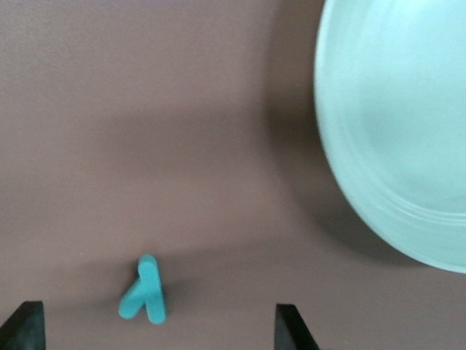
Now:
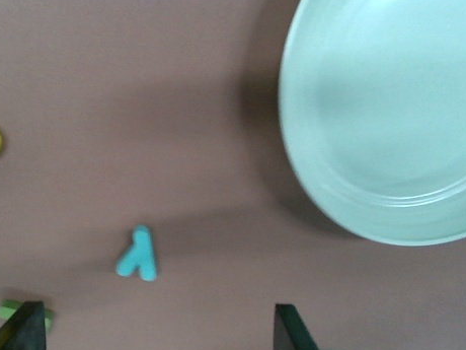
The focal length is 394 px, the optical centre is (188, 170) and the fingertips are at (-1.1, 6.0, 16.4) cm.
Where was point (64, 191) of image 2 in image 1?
[52, 215]
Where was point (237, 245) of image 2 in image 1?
[267, 278]
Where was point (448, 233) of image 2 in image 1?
out of view
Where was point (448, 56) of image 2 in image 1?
out of view
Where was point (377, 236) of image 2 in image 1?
[444, 264]
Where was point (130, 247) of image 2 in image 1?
[134, 282]
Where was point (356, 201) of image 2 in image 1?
[413, 220]
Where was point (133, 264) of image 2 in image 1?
[139, 303]
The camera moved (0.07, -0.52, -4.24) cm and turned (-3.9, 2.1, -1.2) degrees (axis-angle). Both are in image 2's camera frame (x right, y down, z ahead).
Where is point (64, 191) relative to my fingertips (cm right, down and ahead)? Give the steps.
In image 1: (52, 215)
Lens distortion: small
With the camera's turn undone = (52, 215) rotated by (3.9, -2.1, 1.2) degrees = (36, 185)
Parallax in x = 36 - 64 = -28 px
Pixels from centre = 36 - 188 = -152 px
Depth = (focal length × move right - pixels from centre × move ahead) / parallax = (394 × 0.07 - (-152) × (-4.24)) / (-28) = (27.58 - 644.48) / (-28) = -616.9 / (-28) = 22.0 cm
Right of the camera = (x - centre x) × depth / focal length = (64 - 188) × 22.0 / 394 = -6.9 cm
Down from the camera = (y - centre y) × depth / focal length = (191 - 170) × 22.0 / 394 = 1.2 cm
From the fingertips = (right, down, depth) - fingertips = (-6.9, 1.2, 22.0) - (-1.1, 6.0, 16.4) = (-5.8, -4.8, 5.6) cm
If I closed now, would that point be between the fingertips? no
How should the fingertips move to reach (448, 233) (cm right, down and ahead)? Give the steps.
In image 1: out of view, so can't triangulate
Estimated depth ≈ 24.2 cm
Right of the camera ≈ 16.2 cm
Down from the camera ≈ 4.0 cm
From the fingertips = (right, down, depth) - fingertips = (16.2, 4.0, 24.2) - (-1.1, 6.0, 16.4) = (17.3, -2.0, 7.8) cm
If I closed now, would that point be between the fingertips? no
